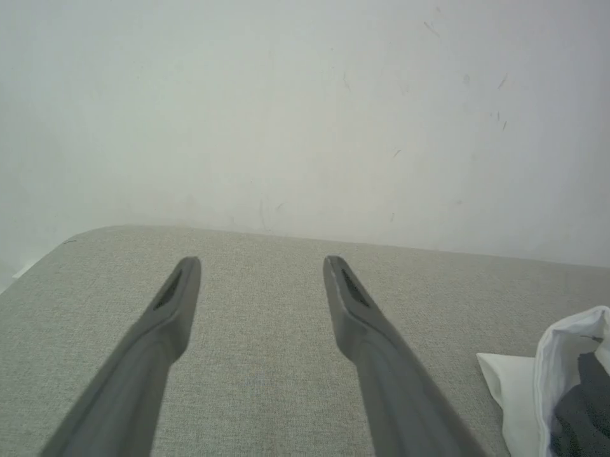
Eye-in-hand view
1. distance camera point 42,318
0.268 m
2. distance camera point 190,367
0.244 m
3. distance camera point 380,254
0.452 m
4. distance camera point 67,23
0.432 m
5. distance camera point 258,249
0.425 m
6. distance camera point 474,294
0.386 m
